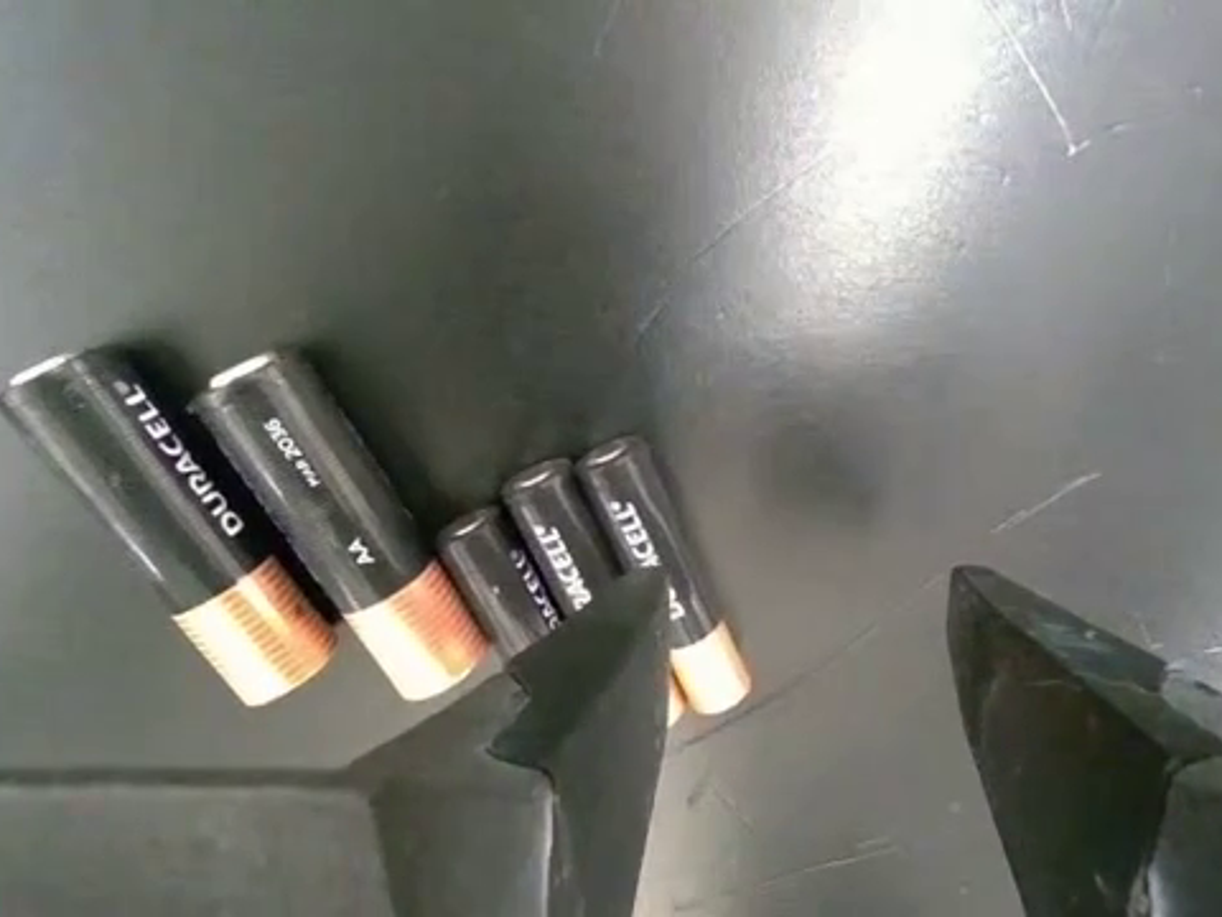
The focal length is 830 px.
real length of the Duracell battery at x=90, y=419 in cm? Answer in JSON.
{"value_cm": 5.1}
Can you tell how far the dark battery at x=622, y=480 is from the camera in cm? Answer in JSON.
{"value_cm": 11.6}
From this vantage point, how far off is the Duracell battery at x=90, y=419 in cm? Answer in JSON.
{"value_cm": 9.9}
